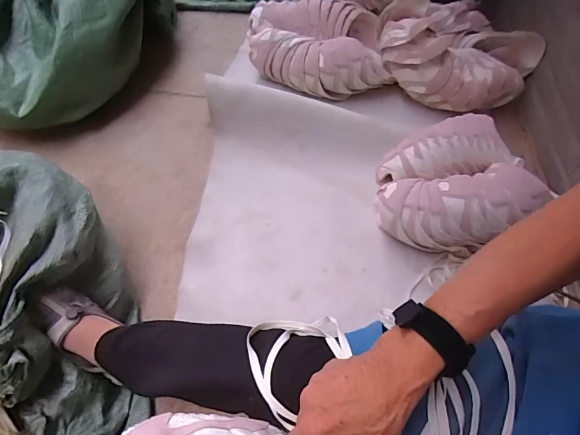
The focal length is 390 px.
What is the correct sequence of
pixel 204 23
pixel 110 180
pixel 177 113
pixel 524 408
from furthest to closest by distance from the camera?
1. pixel 204 23
2. pixel 177 113
3. pixel 110 180
4. pixel 524 408

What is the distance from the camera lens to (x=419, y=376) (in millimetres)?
264

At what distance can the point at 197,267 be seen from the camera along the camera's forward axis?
0.787 metres

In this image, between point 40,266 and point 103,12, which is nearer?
point 40,266

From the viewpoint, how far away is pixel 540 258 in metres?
0.260

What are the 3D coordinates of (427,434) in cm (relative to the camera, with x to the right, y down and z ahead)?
(11.8, 18.6, 32.0)

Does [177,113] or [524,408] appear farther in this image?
[177,113]

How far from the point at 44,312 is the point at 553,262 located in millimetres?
657

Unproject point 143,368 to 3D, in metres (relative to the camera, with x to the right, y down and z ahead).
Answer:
(-0.196, 0.204, 0.536)

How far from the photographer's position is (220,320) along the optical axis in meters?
0.723

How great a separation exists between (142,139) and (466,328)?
1033mm

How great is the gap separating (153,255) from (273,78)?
0.628m

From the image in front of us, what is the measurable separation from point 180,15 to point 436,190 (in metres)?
1.123

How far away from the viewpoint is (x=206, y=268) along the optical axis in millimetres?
789

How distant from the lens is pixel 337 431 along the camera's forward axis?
0.279 m

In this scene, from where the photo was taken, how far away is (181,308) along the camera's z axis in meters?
0.731

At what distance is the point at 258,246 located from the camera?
84.7 cm

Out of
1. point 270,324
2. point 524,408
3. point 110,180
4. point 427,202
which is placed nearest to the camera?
point 524,408

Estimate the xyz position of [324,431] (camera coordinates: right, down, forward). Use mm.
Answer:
(26, 158, 280)

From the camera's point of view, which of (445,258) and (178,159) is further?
(178,159)

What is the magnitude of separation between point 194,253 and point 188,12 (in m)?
0.975

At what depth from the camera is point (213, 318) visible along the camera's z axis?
72.3cm
